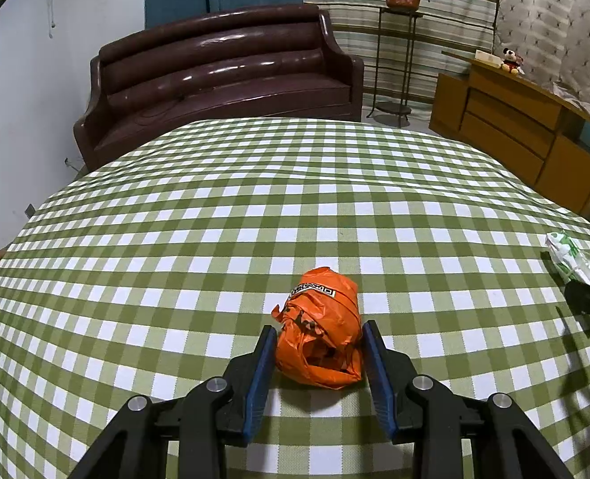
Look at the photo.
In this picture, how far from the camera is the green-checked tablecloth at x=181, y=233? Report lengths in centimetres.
Roughly 20.0 centimetres from the viewpoint.

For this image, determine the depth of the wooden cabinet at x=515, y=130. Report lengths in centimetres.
Close to 104.7 centimetres.

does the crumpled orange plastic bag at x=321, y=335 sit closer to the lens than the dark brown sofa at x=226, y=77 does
Yes

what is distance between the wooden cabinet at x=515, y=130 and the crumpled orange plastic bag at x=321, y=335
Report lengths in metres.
They're about 1.652 metres apart.

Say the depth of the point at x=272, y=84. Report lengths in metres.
The camera is 1.516 metres from the point at x=272, y=84.

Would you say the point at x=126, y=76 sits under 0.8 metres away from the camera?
No

